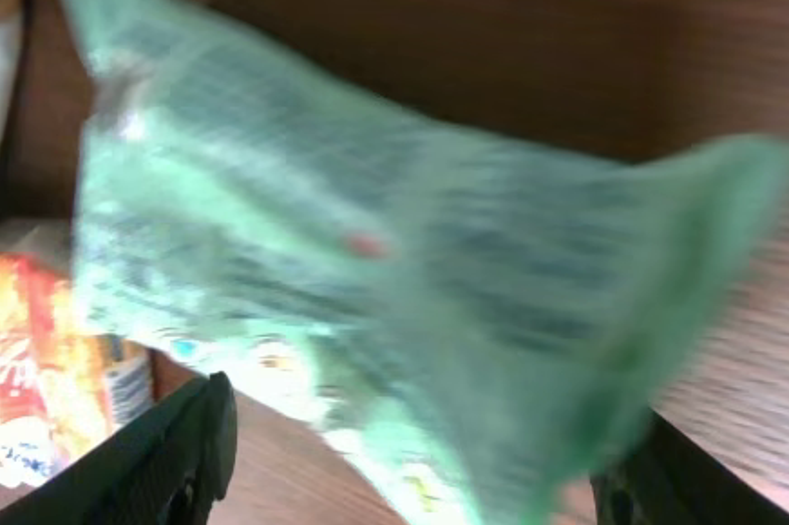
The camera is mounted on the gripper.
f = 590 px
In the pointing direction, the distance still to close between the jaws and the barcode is 4.4 centimetres.
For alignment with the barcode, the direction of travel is left.
